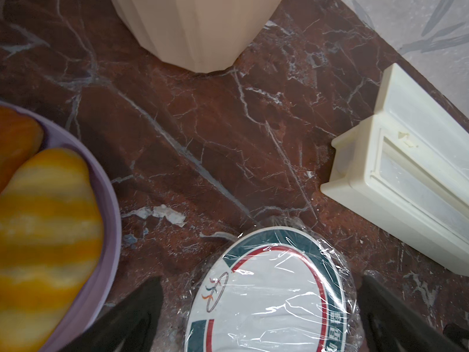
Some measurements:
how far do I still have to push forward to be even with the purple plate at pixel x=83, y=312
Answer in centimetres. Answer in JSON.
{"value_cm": 2.1}
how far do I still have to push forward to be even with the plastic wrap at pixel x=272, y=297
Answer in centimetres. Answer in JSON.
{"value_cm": 7.3}
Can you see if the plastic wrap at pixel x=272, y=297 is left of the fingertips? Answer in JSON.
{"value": false}
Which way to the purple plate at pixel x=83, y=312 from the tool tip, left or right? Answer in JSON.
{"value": "left"}
